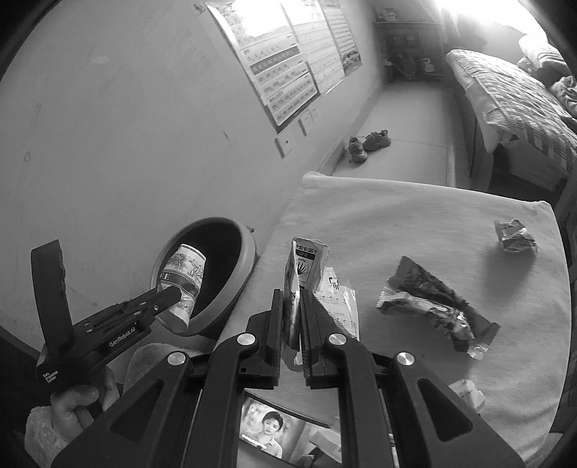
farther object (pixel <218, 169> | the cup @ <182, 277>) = pixel <218, 169>
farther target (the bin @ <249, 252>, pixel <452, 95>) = pixel <452, 95>
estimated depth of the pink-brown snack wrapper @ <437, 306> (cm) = 17.3
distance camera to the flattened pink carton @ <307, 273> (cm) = 13.5
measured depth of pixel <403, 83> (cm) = 159.9
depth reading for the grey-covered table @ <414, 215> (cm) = 29.8
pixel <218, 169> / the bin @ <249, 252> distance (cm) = 37.5
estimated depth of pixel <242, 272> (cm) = 32.0
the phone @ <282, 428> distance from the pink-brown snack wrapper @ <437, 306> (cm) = 21.6
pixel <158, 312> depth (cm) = 17.5
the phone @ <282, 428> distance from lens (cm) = 19.1
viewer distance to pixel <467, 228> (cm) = 24.9
